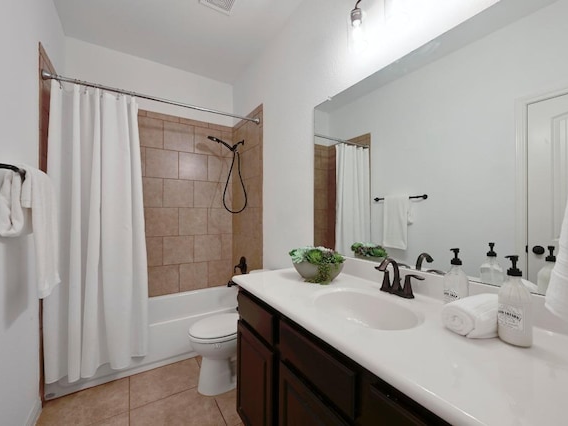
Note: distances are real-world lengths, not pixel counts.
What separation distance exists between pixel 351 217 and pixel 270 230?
827 millimetres

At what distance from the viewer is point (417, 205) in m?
1.11

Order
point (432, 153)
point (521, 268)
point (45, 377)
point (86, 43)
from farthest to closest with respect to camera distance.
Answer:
point (86, 43) → point (45, 377) → point (432, 153) → point (521, 268)

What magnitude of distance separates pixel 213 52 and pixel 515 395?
269cm

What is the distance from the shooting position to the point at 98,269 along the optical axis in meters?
1.83

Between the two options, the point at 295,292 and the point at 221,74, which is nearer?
the point at 295,292

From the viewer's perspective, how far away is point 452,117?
98 centimetres

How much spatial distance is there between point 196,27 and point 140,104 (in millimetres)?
878

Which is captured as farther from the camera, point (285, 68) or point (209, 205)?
point (209, 205)

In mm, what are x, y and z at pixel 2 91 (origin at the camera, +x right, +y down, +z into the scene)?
(-1149, -499, 1118)

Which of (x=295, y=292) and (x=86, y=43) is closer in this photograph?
(x=295, y=292)

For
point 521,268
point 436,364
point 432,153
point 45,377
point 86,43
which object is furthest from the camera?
point 86,43

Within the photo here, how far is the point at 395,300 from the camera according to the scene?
99cm

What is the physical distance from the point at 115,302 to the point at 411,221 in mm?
2006

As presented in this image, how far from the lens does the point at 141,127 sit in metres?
2.38

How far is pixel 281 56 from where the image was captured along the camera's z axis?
1.94 m

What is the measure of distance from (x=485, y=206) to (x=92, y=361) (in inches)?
94.3

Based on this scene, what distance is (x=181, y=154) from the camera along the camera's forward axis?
2.54 meters

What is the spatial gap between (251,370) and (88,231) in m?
1.47

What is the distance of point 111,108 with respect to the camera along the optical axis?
1923 mm

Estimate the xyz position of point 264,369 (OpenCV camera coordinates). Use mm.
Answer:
(-76, 645, 1059)

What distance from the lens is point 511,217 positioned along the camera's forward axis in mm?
805

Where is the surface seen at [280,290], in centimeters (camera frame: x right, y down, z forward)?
(-1, 34, 113)
